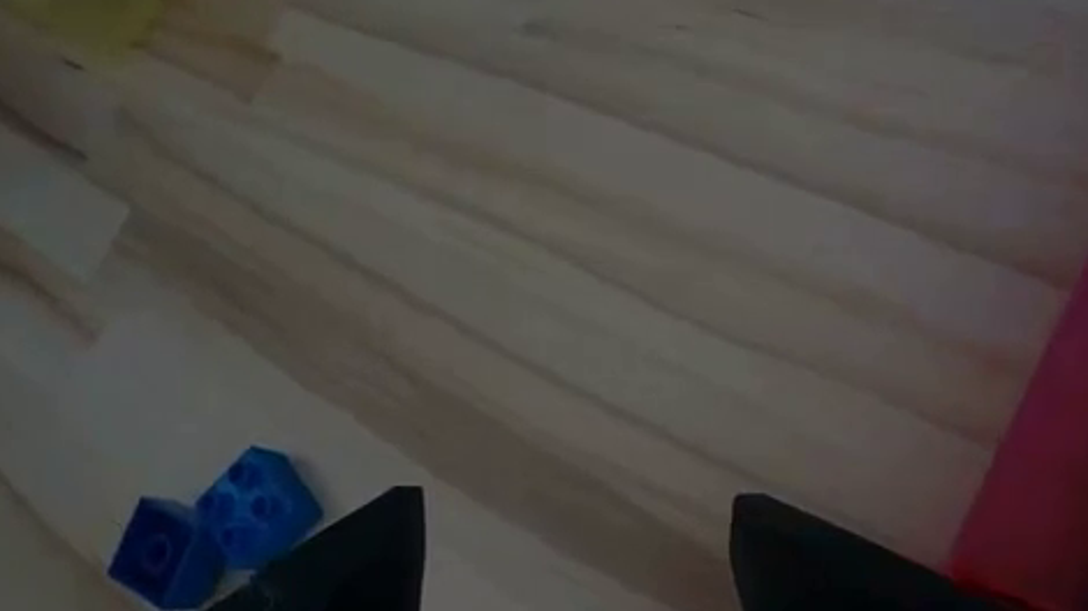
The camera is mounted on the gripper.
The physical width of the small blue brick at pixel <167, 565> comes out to 4 centimeters.
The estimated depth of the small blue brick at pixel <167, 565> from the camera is 27 centimeters.
